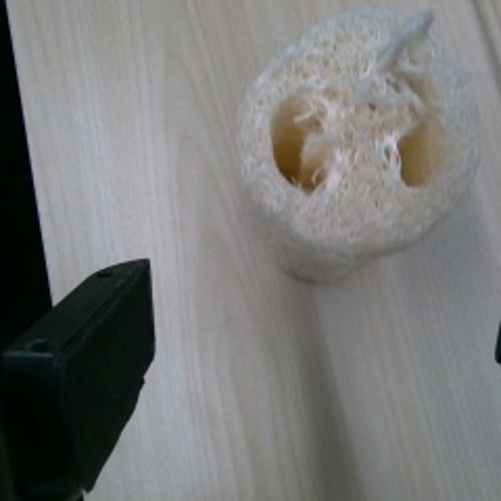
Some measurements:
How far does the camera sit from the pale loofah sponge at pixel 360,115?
11.2 centimetres.
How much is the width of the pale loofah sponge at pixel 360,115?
6.0 centimetres.
